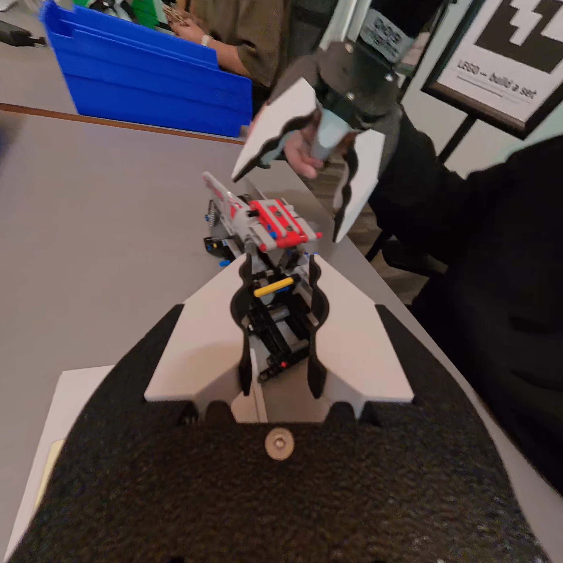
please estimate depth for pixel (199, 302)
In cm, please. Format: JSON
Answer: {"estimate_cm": 9.6}
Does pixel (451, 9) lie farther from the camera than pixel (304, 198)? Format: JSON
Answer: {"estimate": true}
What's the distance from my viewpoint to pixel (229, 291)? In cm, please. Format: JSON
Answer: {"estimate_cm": 10.1}
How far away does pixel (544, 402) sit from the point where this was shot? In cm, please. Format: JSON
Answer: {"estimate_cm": 20.0}
